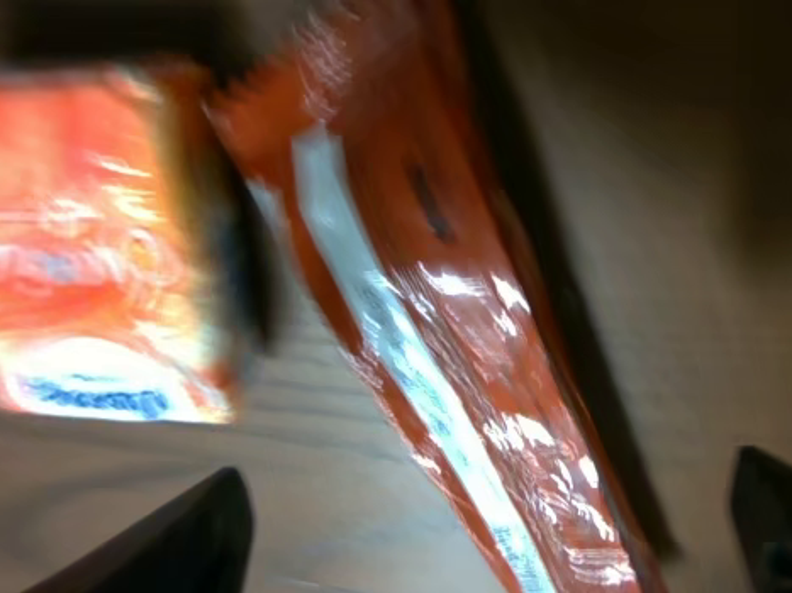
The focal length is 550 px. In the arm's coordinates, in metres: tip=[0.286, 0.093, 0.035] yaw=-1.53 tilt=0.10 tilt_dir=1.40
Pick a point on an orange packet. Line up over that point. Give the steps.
Orange packet: pixel (83, 210)
Spot straight below the gripper: (486, 429)
Gap right in the picture ~ -0.074 m
Gap up in the picture ~ 0.046 m
Picture right, in the arm's axes = (cos(yaw), sin(yaw)) = (cos(-1.53), sin(-1.53)) = (0.041, -0.999)
Picture up, in the arm's axes = (-sin(yaw), cos(yaw)) = (0.999, 0.041)
Move = gap right * picture right + gap up * picture up = -0.074 * (0.041, -0.999) + 0.046 * (0.999, 0.041) = (0.043, 0.076) m
Goal = tip + move = (0.286, 0.093) + (0.043, 0.076) = (0.329, 0.169) m
Distance to move = sqrt(0.043**2 + 0.076**2) = 0.087 m
Lined up before the move (within 0.02 m)? 0.087 >= 0.02, so no
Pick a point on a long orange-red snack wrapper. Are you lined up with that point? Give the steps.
Long orange-red snack wrapper: pixel (348, 133)
Spot straight below the gripper: (486, 429)
Gap right in the picture ~ -0.023 m
Gap up in the picture ~ 0.060 m
Picture right, in the arm's axes = (cos(yaw), sin(yaw)) = (cos(-1.53), sin(-1.53)) = (0.041, -0.999)
Picture up, in the arm's axes = (-sin(yaw), cos(yaw)) = (0.999, 0.041)
Move = gap right * picture right + gap up * picture up = -0.023 * (0.041, -0.999) + 0.060 * (0.999, 0.041) = (0.059, 0.025) m
Goal = tip + move = (0.286, 0.093) + (0.059, 0.025) = (0.345, 0.118) m
Distance to move = sqrt(0.059**2 + 0.025**2) = 0.064 m
Lined up (within 0.02 m)? 0.064 >= 0.02, so no
